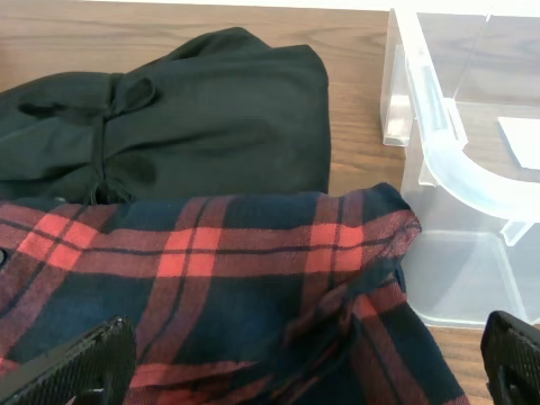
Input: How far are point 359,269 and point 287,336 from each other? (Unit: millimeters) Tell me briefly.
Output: roughly 48 millimetres
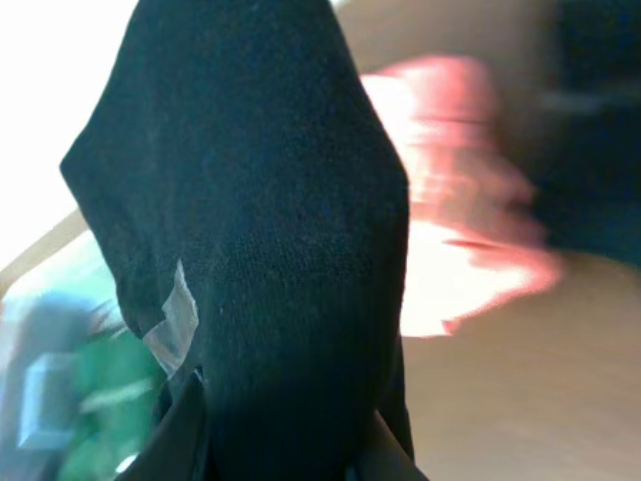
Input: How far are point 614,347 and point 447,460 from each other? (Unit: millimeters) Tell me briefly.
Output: roughly 127 millimetres
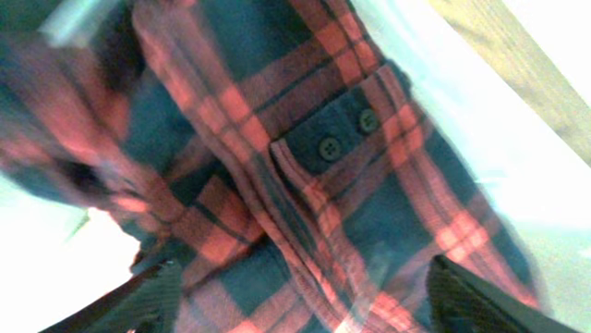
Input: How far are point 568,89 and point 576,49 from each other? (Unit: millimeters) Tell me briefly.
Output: roughly 52 millimetres
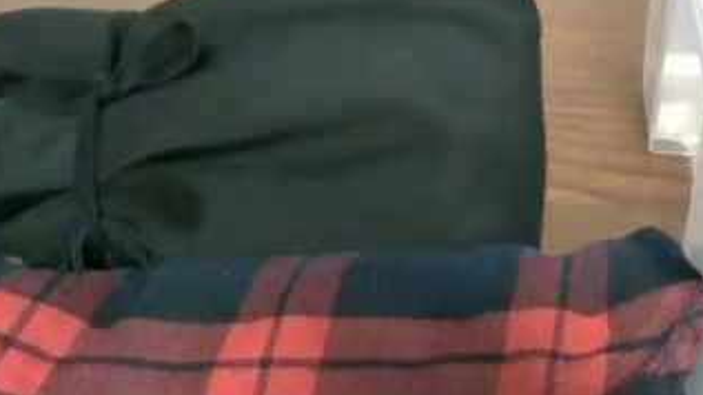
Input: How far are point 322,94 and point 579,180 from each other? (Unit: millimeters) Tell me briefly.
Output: roughly 119 millimetres
